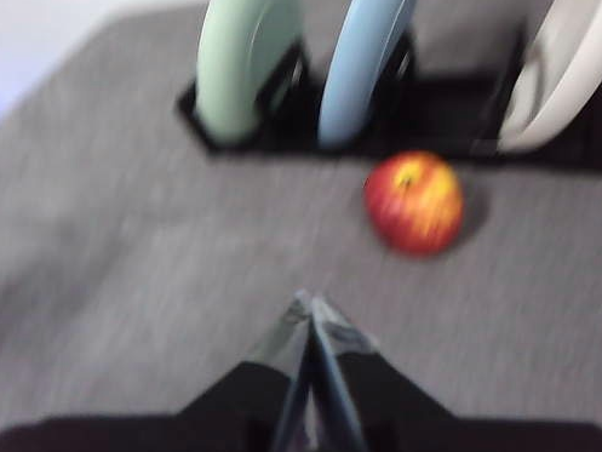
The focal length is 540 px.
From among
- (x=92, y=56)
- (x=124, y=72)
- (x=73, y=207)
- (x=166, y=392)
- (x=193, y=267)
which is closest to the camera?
(x=166, y=392)

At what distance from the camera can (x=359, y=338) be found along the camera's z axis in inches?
4.35

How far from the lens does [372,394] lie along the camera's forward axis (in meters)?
0.09

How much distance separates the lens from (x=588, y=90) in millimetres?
332

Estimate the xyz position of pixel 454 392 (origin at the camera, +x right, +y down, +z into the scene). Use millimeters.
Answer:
(97, 104, 347)

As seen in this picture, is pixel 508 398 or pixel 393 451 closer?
pixel 393 451

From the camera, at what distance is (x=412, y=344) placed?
0.38m

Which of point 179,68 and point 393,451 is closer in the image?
point 393,451

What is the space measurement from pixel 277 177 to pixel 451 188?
20.9 cm

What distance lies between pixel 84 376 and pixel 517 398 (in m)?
0.34

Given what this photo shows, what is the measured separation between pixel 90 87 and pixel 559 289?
74.5 cm

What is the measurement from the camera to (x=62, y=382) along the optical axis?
47.1cm

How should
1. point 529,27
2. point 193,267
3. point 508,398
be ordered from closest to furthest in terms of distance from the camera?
point 508,398, point 193,267, point 529,27

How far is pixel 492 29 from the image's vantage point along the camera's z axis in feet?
1.90

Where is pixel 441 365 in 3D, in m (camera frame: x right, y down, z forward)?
(0.092, 0.091, 0.361)

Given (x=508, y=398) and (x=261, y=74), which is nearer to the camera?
(x=508, y=398)

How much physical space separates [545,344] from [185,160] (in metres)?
0.43

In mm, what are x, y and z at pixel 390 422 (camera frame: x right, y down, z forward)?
(11, 23, 66)

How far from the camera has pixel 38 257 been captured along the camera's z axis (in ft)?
1.97

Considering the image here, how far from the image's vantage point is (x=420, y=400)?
0.285 feet

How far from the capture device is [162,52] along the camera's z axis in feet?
2.78

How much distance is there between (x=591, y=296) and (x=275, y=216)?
0.27 m

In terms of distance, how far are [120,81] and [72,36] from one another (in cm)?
40.8
